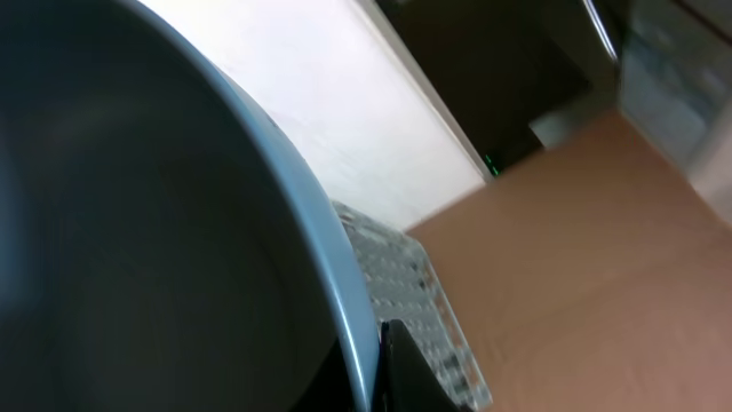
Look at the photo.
What's the distance to the point at 651,290 from the camera position? Tell me briefly.
93.5 centimetres or so.
Checking: how far is the point at 429,329 from my camera right now? Tell me briefly.
Roughly 95.6 centimetres.
Guess how far the point at 570,184 is from the lens. Tell me briefly.
Roughly 111.3 centimetres.
